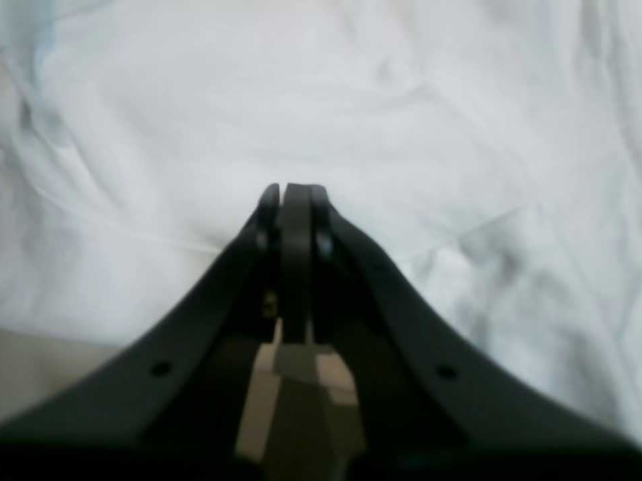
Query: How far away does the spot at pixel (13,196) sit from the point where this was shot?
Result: Approximately 181 millimeters.
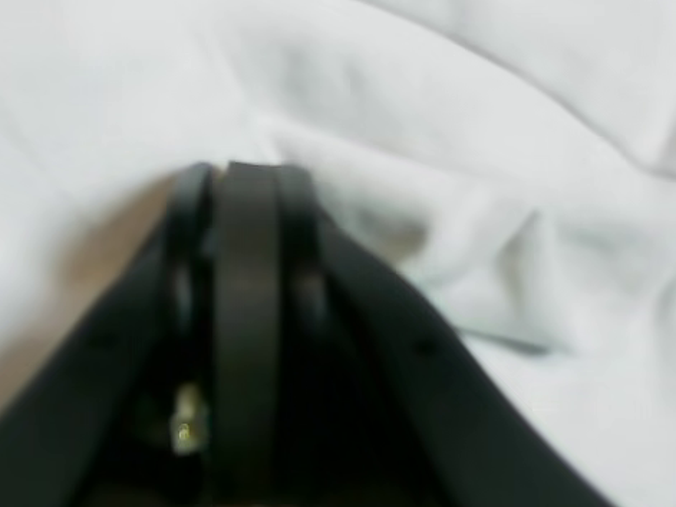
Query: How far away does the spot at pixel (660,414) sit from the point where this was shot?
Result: Approximately 150 millimeters.
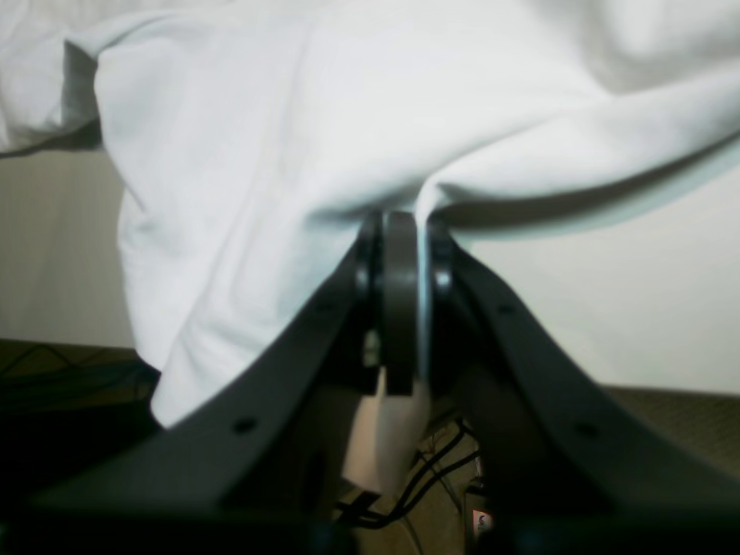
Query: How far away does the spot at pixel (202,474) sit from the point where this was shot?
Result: Approximately 52 millimeters.
